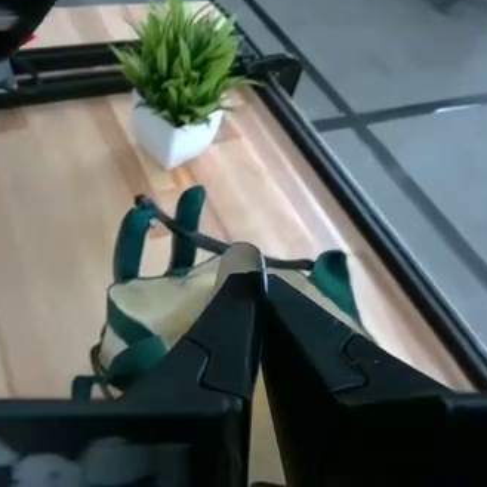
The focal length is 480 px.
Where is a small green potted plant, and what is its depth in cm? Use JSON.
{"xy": [179, 64], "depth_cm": 40.1}
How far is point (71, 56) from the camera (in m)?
0.55
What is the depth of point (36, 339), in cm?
35.8
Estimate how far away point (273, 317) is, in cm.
8.6
